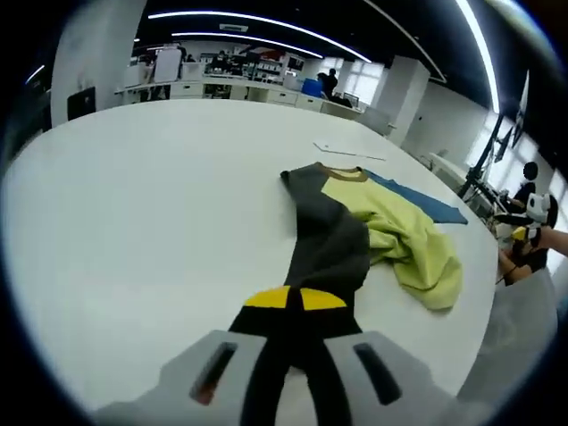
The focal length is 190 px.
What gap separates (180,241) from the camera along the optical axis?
176mm

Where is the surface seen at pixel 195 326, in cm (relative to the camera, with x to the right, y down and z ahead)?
(-7.2, 9.1, 11.9)

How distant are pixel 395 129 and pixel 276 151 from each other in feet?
14.532

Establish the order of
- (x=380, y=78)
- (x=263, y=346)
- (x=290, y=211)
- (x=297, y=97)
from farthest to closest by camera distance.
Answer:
1. (x=380, y=78)
2. (x=297, y=97)
3. (x=290, y=211)
4. (x=263, y=346)

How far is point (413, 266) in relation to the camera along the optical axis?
196 mm

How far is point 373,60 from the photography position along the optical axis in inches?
154.97

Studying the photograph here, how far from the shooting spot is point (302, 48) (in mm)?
4744

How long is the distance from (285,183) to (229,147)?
0.158 meters

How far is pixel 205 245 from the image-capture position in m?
0.182

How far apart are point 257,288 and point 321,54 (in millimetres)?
7869

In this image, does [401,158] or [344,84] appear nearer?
[401,158]

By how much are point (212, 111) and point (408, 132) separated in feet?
18.131

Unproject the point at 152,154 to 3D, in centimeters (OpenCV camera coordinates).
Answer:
(-25.7, -11.1, 28.6)

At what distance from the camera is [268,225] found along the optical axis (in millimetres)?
224

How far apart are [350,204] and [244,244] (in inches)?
7.28

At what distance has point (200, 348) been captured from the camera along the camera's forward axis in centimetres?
5.0

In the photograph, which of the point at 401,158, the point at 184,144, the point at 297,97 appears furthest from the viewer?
the point at 297,97

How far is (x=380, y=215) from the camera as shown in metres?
0.240

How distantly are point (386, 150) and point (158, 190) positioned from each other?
84.7 cm

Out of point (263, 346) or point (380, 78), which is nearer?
point (263, 346)

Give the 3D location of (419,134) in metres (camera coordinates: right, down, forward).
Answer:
(3.687, -2.144, 3.836)

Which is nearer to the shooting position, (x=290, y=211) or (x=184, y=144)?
(x=290, y=211)

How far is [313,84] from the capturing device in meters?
2.179
